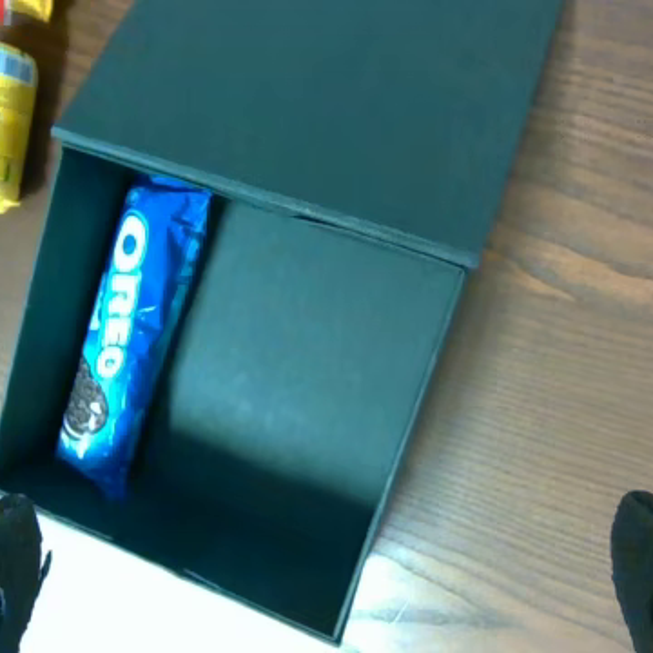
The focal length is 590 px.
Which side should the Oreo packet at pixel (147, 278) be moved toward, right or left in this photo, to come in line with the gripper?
Right.
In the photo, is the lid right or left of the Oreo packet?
Right.
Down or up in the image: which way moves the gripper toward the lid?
Up.
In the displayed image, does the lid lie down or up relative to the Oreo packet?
Up.
